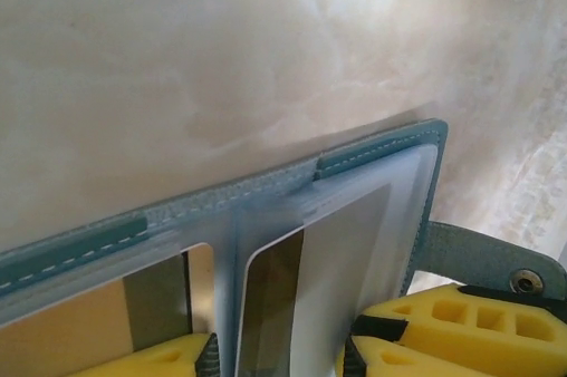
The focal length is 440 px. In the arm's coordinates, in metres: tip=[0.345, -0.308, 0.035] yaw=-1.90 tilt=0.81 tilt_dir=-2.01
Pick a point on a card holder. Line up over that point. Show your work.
Card holder: pixel (19, 311)
Spot straight below the gripper: (261, 339)
Error right in the picture ≈ -0.040 m
Error up in the picture ≈ 0.030 m
Picture right, in the arm's axes = (cos(yaw), sin(yaw)) = (cos(-1.90), sin(-1.90)) = (-0.323, -0.946)
Picture up, in the arm's axes = (-sin(yaw), cos(yaw)) = (0.946, -0.323)
Move = error right × picture right + error up × picture up = -0.040 × (-0.323, -0.946) + 0.030 × (0.946, -0.323) = (0.041, 0.028) m
New position = tip + move = (0.345, -0.308) + (0.041, 0.028) = (0.386, -0.280) m
Length of the move = √(0.041² + 0.028²) = 0.050 m
Already lined up (within 0.02 m)? 0.050 ≥ 0.02, so no
